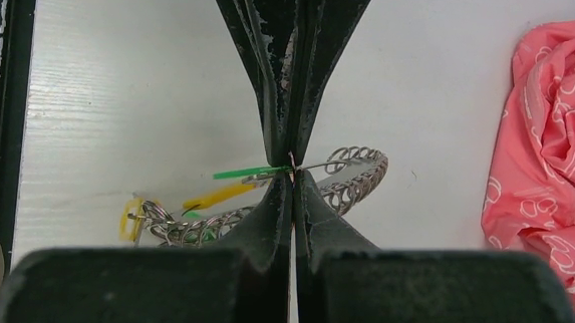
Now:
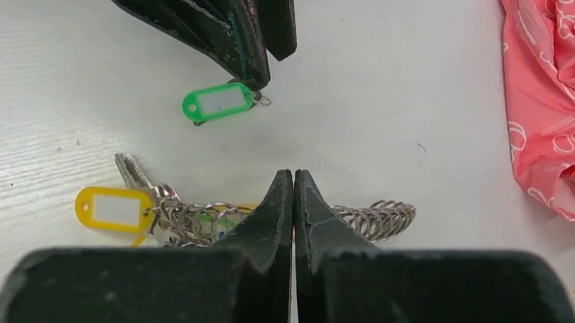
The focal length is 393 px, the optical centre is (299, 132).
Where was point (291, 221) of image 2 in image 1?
on the gripper
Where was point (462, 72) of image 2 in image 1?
[464, 123]
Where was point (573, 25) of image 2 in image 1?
[565, 113]
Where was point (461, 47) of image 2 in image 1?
[469, 102]
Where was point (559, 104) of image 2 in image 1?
[535, 175]
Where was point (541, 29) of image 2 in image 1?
[539, 108]
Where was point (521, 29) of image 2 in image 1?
[522, 103]
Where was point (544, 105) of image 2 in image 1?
[523, 172]
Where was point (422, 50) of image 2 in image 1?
[437, 95]
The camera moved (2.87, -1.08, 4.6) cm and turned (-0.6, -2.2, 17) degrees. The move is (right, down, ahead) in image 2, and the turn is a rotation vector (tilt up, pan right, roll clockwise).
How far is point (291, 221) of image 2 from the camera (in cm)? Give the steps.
In image 1: it moves with the camera, so can't triangulate
Depth: about 9.7 cm
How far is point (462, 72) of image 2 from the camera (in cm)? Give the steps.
In image 1: (464, 123)
Lens distortion: small
Corrected for the turn = (464, 123) rotated by (0.6, 2.2, -17) degrees = (471, 68)
Disparity in x = 471 - 462 = 9 px, too small to triangulate
Depth: about 36.0 cm
